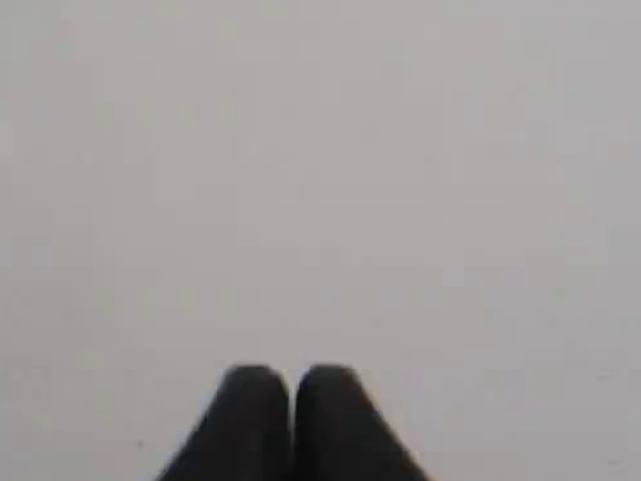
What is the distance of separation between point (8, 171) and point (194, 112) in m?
0.082

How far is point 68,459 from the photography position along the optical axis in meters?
0.324

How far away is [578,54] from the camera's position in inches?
20.90

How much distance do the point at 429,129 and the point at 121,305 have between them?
161mm

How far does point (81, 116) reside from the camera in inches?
18.13

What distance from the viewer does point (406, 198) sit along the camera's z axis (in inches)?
17.06

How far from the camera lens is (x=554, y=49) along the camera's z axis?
534mm

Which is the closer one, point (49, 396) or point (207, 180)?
point (49, 396)

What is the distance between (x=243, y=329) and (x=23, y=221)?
0.310ft

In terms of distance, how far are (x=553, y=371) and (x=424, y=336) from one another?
4.1 centimetres

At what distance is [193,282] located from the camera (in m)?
0.386

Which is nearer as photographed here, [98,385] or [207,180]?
[98,385]

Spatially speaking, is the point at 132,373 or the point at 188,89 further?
the point at 188,89

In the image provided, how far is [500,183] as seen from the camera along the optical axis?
0.445 m

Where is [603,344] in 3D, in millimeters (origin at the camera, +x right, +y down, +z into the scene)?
(92, 33, 378)

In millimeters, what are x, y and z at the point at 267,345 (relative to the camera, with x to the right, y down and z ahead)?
(-17, 33, 366)

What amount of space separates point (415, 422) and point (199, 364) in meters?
0.069

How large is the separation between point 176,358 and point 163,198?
8.3cm

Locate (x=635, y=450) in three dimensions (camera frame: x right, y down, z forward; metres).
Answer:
(0.092, 0.061, 0.342)

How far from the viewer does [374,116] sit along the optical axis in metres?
0.477

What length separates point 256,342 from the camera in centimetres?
36.7
